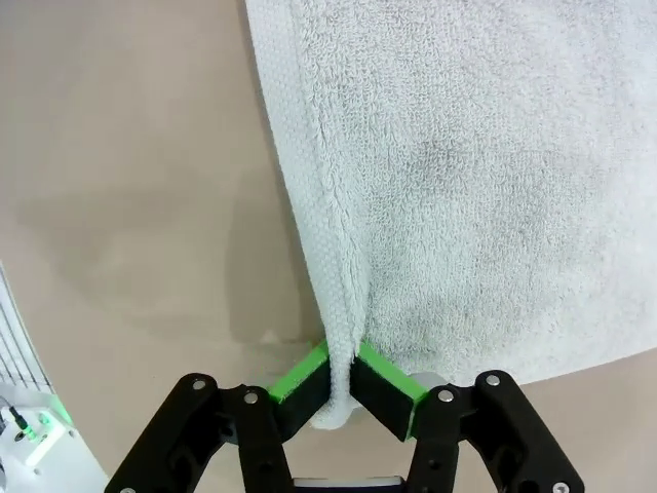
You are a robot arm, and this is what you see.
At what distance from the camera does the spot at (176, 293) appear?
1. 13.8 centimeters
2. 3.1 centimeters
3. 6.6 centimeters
1

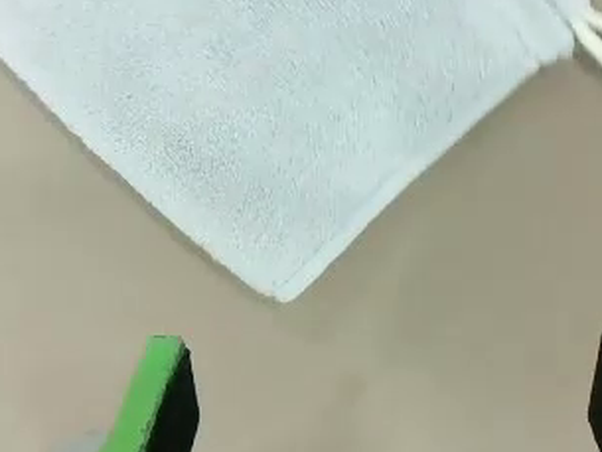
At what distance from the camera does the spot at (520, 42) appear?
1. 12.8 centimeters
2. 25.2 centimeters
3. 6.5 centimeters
2

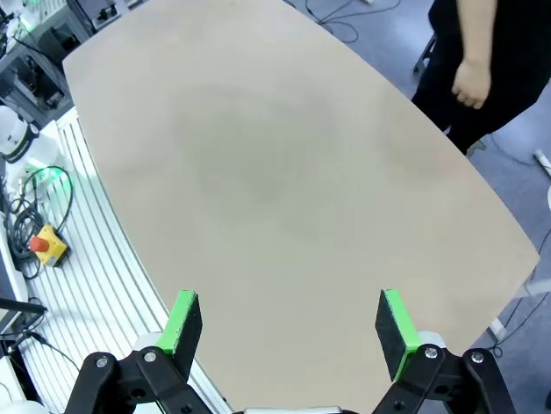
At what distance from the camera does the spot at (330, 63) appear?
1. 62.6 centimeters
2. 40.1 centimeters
1

